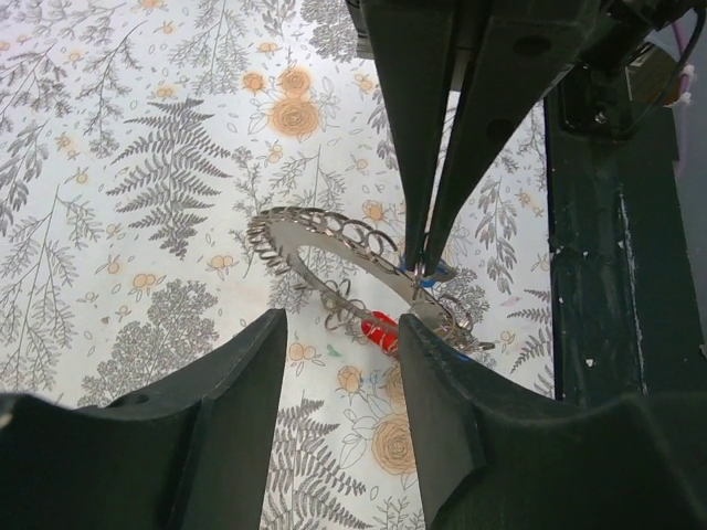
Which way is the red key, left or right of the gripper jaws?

right

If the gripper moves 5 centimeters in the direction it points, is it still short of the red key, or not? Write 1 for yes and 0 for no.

1

